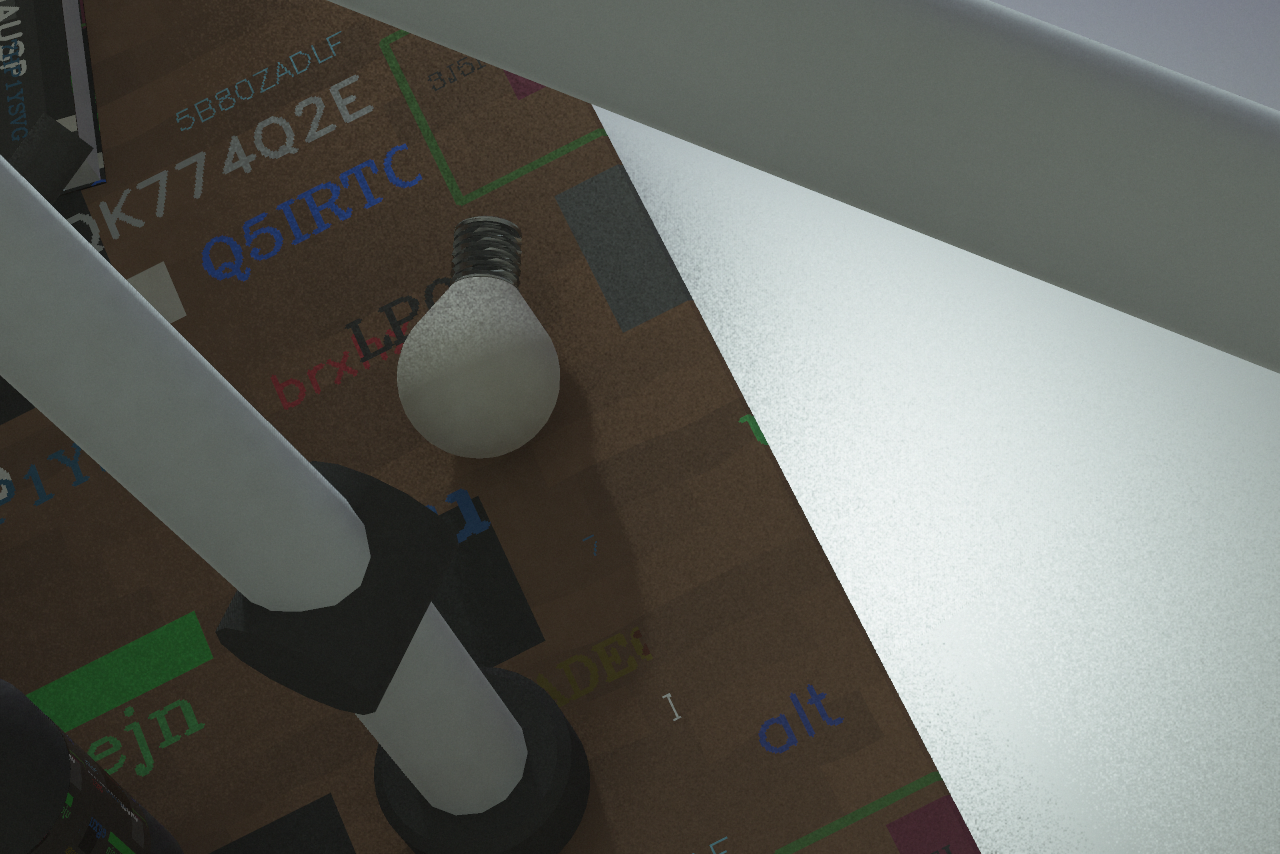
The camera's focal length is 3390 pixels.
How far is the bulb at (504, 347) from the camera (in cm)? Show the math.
Actual size ≈ 5.2 cm
Endpoints: (426, 313), (559, 372)
Apparent size = √((559 − 426)² + (372 − 313)²) = 145 px
Distance from the camera = focal length × actual size / apparent size = 3390 × 5.2 / 145 = 121.6 cm
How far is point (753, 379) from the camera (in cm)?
228.7
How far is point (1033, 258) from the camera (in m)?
0.571
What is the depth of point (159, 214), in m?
1.323
